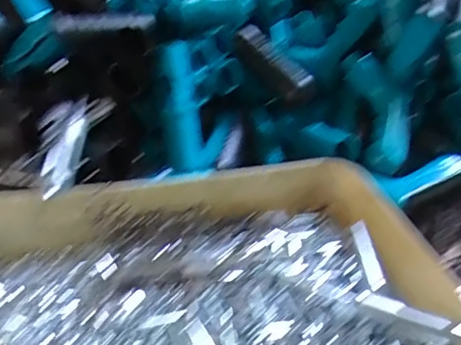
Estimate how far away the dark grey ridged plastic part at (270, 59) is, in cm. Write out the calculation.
Edge pixels: (235, 33), (309, 99)
True span ≈ 10.3 cm
Span in the image = √((309 - 235)² + (99 - 33)²) = 99 px
Focal length ≈ 510 px
Distance = focal length · true span / span in the image = 510 · 10.3 / 99 = 53.1 cm
